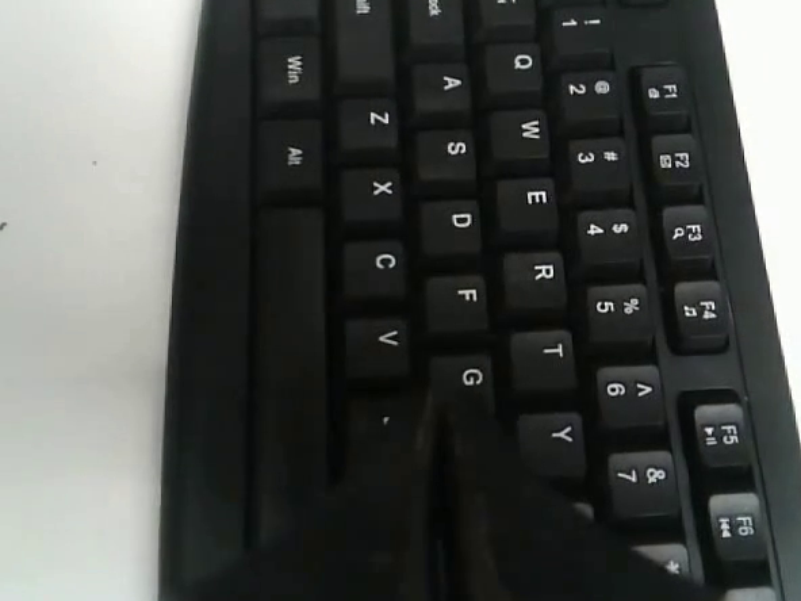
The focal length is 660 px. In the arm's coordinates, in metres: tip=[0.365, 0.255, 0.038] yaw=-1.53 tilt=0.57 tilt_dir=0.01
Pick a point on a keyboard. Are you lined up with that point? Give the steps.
Keyboard: at (455, 190)
Spot straight below the gripper: (434, 464)
Offset right in the picture ≈ 0.005 m
Offset up in the picture ≈ 0.065 m
Picture right, in the arm's axes = (cos(yaw), sin(yaw)) = (cos(-1.53), sin(-1.53)) = (0.041, -0.999)
Picture up, in the arm's axes = (-sin(yaw), cos(yaw)) = (0.999, 0.041)
Move = offset right * picture right + offset up * picture up = 0.005 * (0.041, -0.999) + 0.065 * (0.999, 0.041) = (0.065, -0.002) m
Target = tip + move = (0.365, 0.255) + (0.065, -0.002) = (0.430, 0.253) m
Distance to move = sqrt(0.065^2 + (-0.002)^2) = 0.065 m
Lined up (within 0.02 m)? 0.065 >= 0.02, so no
